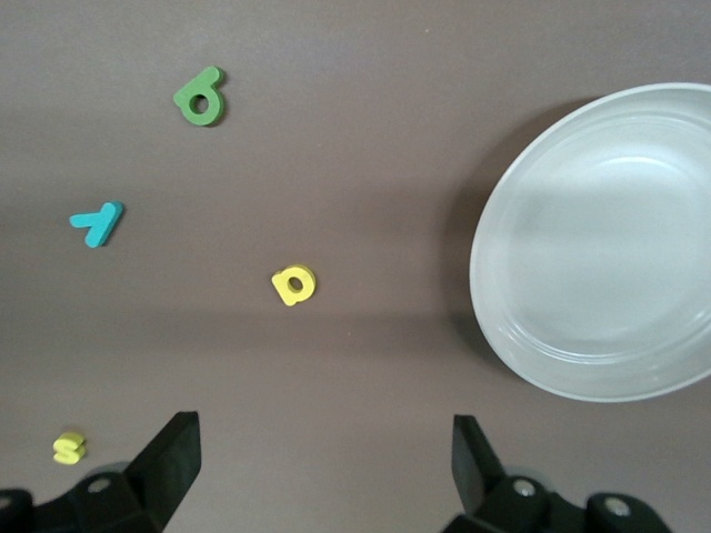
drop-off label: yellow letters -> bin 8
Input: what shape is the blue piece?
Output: It's shaped like a letter Y.
Input: How far is the beige plate at (x=600, y=243) from where the picture was taken (centimetres)? Just the number.
Output: 27.3
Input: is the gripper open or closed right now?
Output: Open, jaws wide apart
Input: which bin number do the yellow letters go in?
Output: The yellow letters go in bin 8.
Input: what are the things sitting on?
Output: A plain grey-brown flat surface
